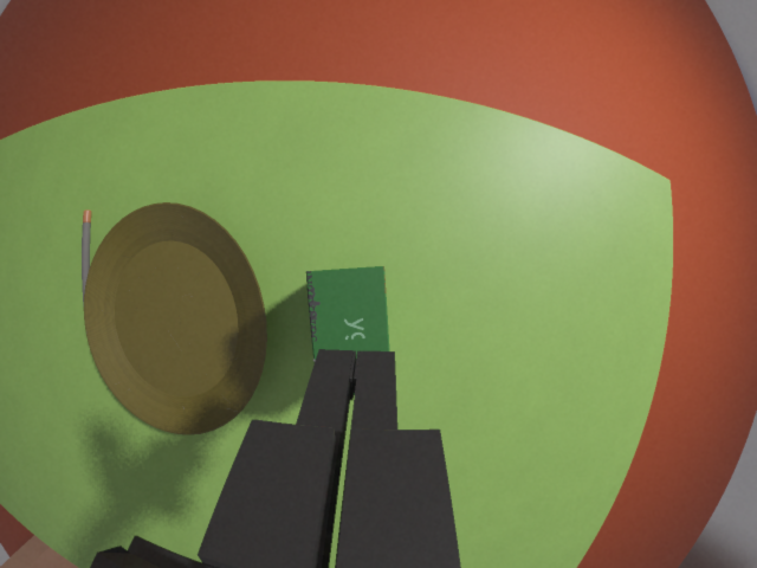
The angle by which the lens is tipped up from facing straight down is 5 degrees.
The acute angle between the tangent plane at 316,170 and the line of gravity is 90 degrees.
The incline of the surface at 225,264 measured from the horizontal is 31 degrees.
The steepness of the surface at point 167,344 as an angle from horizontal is 0 degrees.
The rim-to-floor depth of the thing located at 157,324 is 1.8 cm.
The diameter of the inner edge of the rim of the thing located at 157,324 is 19.6 cm.
